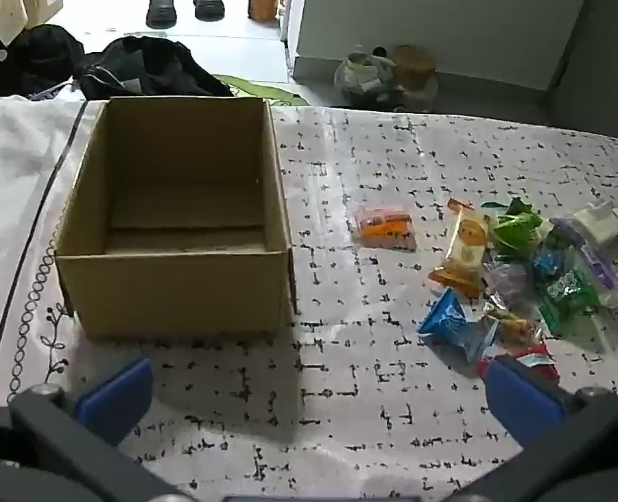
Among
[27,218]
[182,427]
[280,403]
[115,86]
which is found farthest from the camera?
[115,86]

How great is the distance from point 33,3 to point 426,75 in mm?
1420

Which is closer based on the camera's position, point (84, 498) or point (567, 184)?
point (84, 498)

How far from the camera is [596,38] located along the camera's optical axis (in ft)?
4.462

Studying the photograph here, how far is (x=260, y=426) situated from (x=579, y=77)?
1.617m

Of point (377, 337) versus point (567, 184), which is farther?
point (567, 184)

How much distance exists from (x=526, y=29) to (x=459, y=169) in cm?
122.2

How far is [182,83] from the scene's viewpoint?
1.165m

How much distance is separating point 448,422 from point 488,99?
4.884ft

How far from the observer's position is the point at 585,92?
1444 mm

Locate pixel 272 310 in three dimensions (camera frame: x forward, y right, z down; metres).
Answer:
(0.353, -0.025, 0.041)

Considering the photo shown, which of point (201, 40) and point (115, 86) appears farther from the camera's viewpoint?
point (201, 40)

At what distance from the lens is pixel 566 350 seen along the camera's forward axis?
0.421m

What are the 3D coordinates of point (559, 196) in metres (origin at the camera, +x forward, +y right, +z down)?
(0.568, 0.304, -0.065)

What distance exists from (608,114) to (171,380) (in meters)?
1.501

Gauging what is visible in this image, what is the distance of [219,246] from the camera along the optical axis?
45.0 centimetres

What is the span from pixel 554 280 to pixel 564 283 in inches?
0.61

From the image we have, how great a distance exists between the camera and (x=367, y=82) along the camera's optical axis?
139.5 cm

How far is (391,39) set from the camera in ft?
4.898

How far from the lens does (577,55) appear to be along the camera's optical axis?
4.812ft

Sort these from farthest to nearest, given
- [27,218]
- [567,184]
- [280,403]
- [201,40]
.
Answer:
[201,40] → [567,184] → [27,218] → [280,403]

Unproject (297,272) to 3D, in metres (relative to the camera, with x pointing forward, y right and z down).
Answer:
(0.448, -0.010, 0.019)

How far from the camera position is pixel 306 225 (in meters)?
0.493
